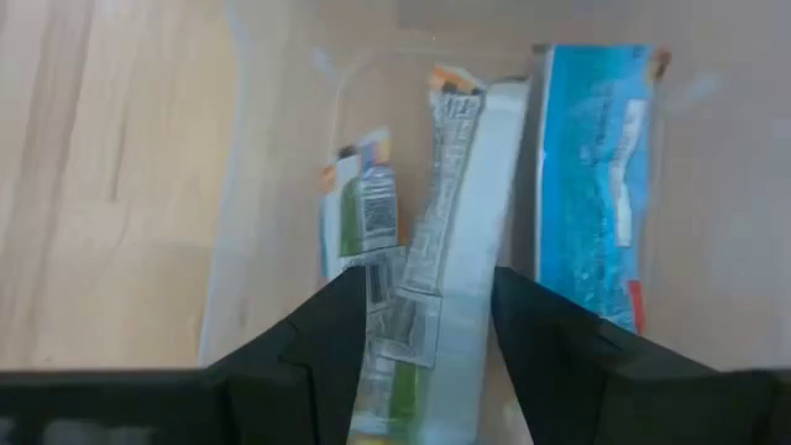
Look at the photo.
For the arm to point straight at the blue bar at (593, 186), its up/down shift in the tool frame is 2.3 centimetres up.
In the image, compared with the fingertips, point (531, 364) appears lower.
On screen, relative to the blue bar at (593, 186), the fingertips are lower.
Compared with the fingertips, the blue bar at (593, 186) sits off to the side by 4.9 centimetres to the right.
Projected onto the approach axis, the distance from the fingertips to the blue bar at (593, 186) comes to 2.2 centimetres.
